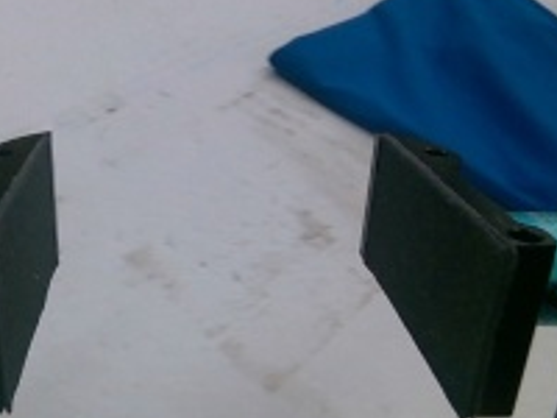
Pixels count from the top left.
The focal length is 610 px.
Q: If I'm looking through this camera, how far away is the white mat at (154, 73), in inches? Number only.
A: 13.0
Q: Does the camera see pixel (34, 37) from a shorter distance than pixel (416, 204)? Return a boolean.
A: false
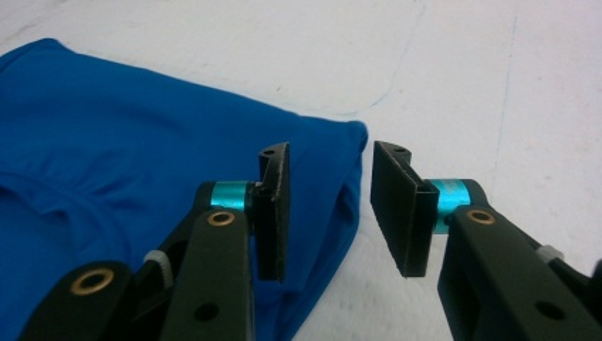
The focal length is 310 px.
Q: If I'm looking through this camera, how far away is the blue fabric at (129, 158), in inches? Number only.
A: 7.8
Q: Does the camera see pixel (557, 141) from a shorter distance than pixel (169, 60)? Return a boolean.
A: true
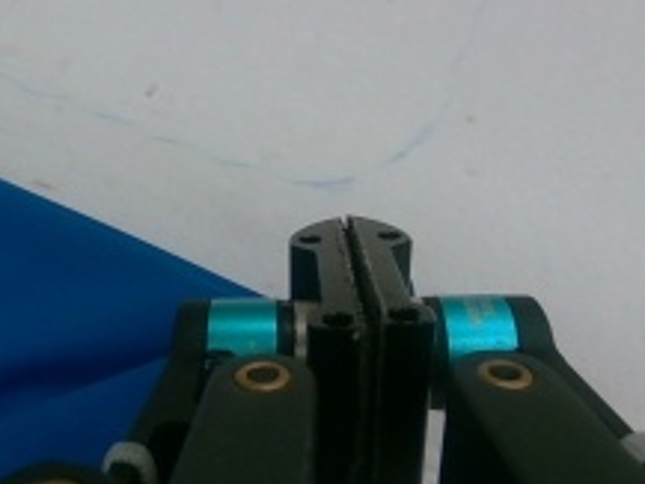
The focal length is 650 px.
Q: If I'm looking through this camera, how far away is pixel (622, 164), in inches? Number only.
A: 6.6
